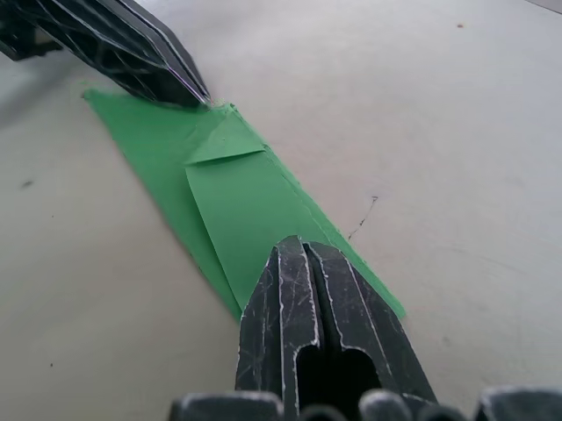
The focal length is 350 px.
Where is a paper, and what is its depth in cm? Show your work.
Pixel: (229, 199)
Opposite edges: (189, 250), (286, 169)
Size in the image = √((286 − 189)² + (250 − 169)²) = 126 px
Actual size ≈ 4.7 cm
Depth = focal length × actual size ÷ size in the image = 350 × 4.7 ÷ 126 = 13.1 cm
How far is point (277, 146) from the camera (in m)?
0.140
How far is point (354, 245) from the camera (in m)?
0.114
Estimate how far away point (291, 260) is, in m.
0.076
